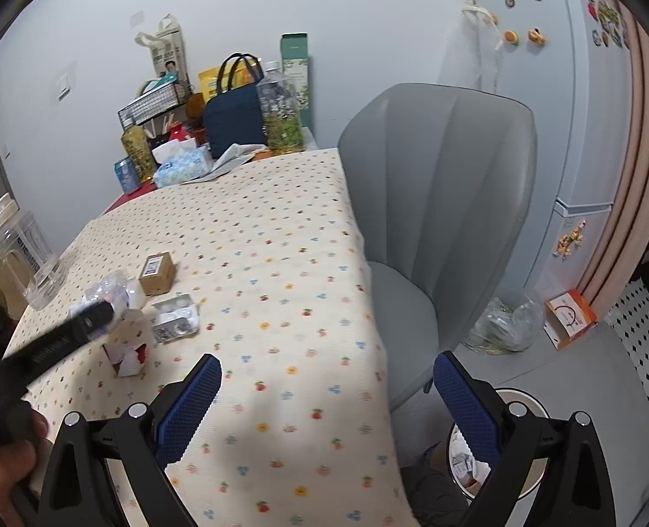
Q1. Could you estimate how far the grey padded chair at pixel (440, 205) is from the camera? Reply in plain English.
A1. The camera is 19.8 inches from the grey padded chair at pixel (440, 205).

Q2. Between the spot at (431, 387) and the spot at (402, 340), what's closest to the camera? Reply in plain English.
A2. Should be the spot at (402, 340).

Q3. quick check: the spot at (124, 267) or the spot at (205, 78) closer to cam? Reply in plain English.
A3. The spot at (124, 267) is the nearer one.

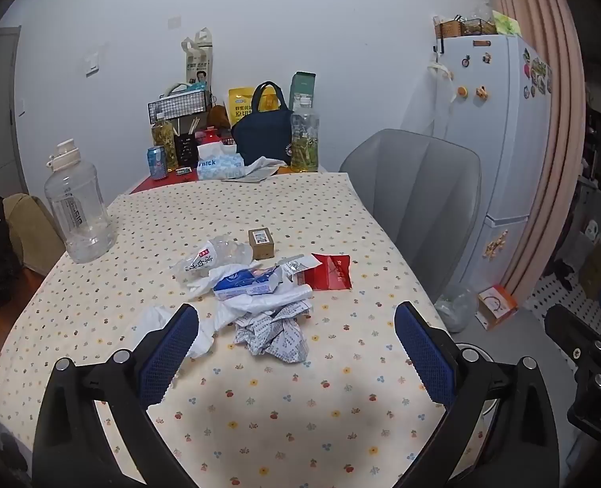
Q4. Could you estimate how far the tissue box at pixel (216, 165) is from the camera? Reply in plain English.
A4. The camera is 24.8 inches from the tissue box at pixel (216, 165).

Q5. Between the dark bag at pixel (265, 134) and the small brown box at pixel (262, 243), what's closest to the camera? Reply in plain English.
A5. Should be the small brown box.

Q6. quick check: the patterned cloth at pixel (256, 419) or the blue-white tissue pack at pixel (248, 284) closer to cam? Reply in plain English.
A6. The patterned cloth is the nearer one.

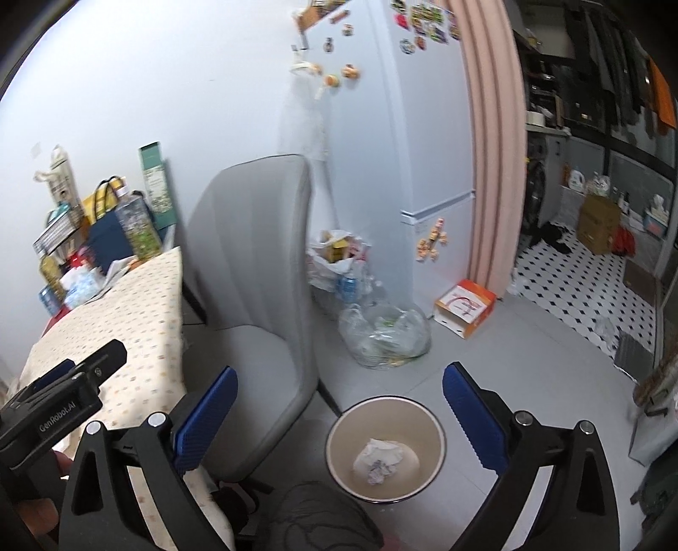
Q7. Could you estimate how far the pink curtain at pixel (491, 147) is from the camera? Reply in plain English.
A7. The camera is 31.8 inches from the pink curtain at pixel (491, 147).

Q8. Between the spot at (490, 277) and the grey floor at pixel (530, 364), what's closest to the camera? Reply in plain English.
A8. Should be the grey floor at pixel (530, 364).

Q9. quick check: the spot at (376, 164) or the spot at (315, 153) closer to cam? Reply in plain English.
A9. The spot at (376, 164) is the nearer one.

